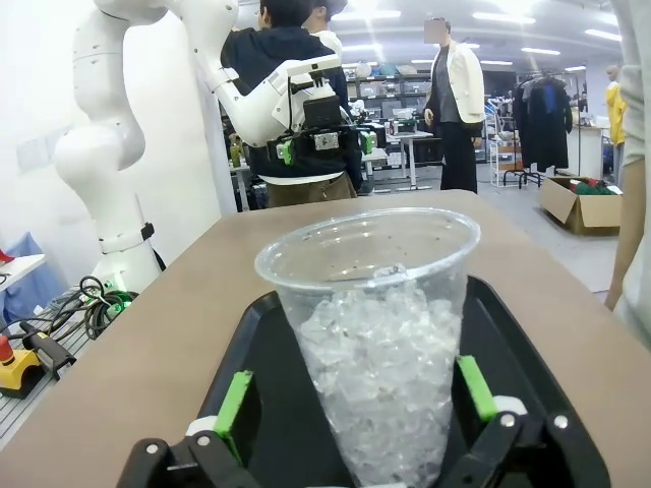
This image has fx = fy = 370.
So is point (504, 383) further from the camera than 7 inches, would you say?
yep
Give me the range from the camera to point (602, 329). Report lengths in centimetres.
Seen from the camera, point (602, 329) lies at a depth of 27.7 centimetres.
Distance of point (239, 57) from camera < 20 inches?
nope
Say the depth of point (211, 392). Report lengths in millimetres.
Point (211, 392) sits 265 millimetres from the camera.
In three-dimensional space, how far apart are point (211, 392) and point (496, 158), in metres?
In the real scene, point (211, 392) and point (496, 158) are separated by 4.932 metres, point to point.
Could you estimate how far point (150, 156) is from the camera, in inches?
The range from the camera to point (150, 156) is 61.3 inches.
